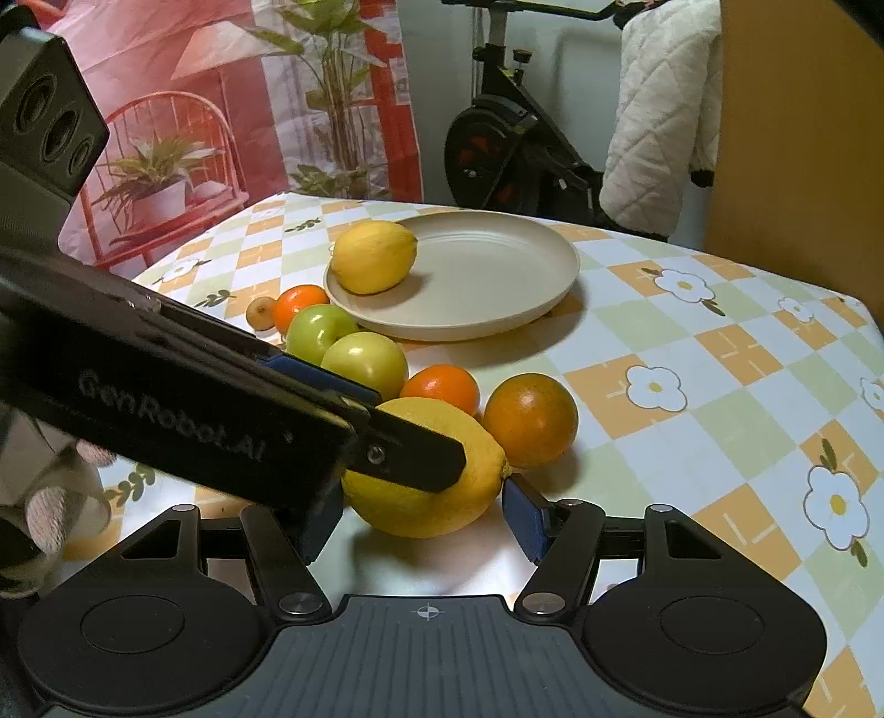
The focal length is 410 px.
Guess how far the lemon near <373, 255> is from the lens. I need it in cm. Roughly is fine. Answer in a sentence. Seen from the camera, the lemon near <373, 255> lies at a depth of 29 centimetres.
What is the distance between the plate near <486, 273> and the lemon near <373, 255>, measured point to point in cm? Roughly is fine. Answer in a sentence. The lemon near <373, 255> lies at a distance from the plate near <486, 273> of about 9 centimetres.
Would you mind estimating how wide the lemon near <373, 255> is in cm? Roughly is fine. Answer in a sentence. The lemon near <373, 255> has a width of 6 centimetres.
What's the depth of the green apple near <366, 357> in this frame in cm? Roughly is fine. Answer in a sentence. In this image, the depth of the green apple near <366, 357> is roughly 20 centimetres.
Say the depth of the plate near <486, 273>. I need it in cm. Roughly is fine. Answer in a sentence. The range from the camera to the plate near <486, 273> is 32 centimetres.
